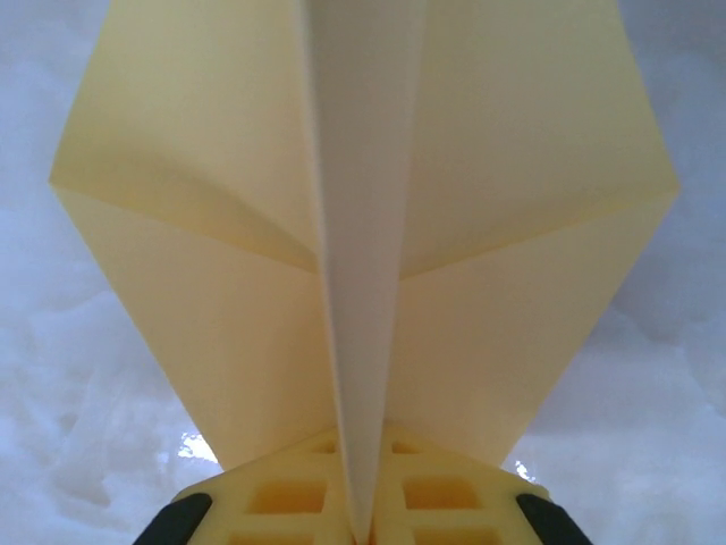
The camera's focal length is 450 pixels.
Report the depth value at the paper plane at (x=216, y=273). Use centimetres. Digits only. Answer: 7.3
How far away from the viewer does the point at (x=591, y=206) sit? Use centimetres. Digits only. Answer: 7.4
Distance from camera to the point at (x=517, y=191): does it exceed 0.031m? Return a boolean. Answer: true
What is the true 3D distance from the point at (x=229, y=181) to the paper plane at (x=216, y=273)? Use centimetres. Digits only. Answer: 1.5
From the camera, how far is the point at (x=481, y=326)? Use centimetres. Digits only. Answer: 7.6
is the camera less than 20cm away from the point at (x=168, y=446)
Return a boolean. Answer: true
